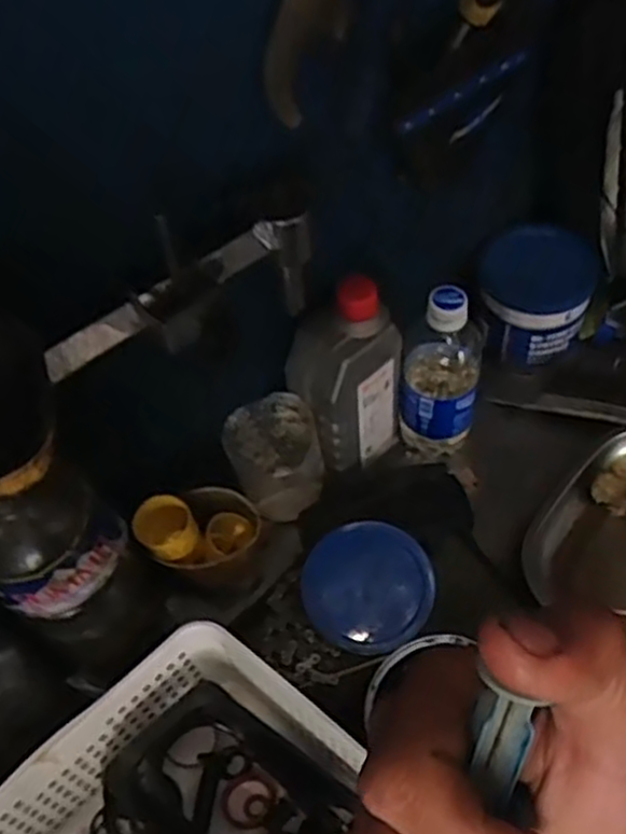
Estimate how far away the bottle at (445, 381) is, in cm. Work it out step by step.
Endpoints: (451, 285), (427, 457)
Actual span ≈ 13.9 cm
Span in pixels = √((451 - 427)² + (457 - 285)²) = 174 px
Focal length ≈ 820 px
Depth = focal length · actual span / span in pixels = 820 · 13.9 / 174 = 65.5 cm
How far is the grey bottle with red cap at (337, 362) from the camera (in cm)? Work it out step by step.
Endpoints: (345, 277), (345, 473)
Actual span ≈ 15.0 cm
Span in pixels = 473 - 277 = 196 px
Depth = focal length · actual span / span in pixels = 820 · 15.0 / 196 = 62.8 cm
